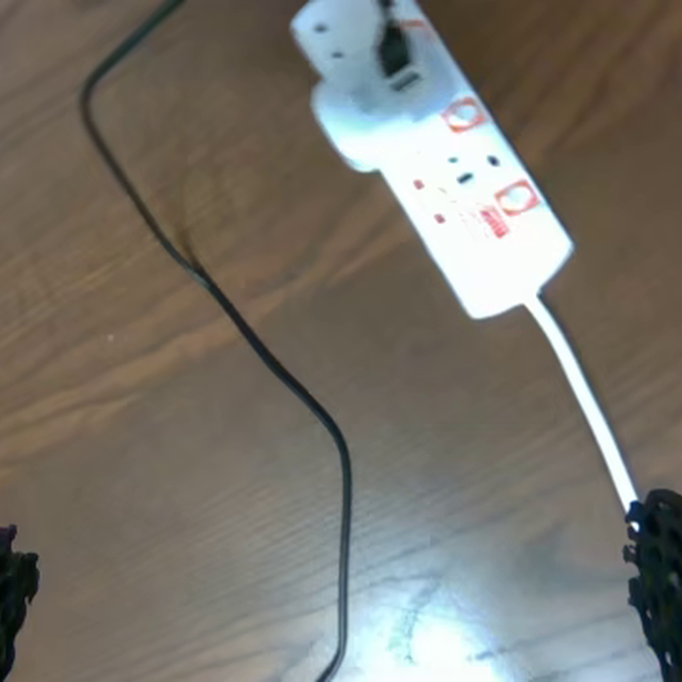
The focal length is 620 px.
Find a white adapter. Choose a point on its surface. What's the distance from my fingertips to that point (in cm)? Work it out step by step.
Where the fingertips would meet: pixel (301, 563), depth ≈ 9.5 cm
White adapter: pixel (408, 122), depth ≈ 30.7 cm
Ahead = object depth − fingertip depth = 30.7 − 9.5 = 21.2 cm
Right of the fingertips ≈ 5.3 cm
Down from the fingertips ≈ -14.3 cm
Straight-line distance = √(ahead² + right² + down²) = √(21.2² + 5.3² + (-14.3)²) = 26.1 cm
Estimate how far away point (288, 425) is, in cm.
37.4
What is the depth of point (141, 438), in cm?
39.6
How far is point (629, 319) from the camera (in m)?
0.334
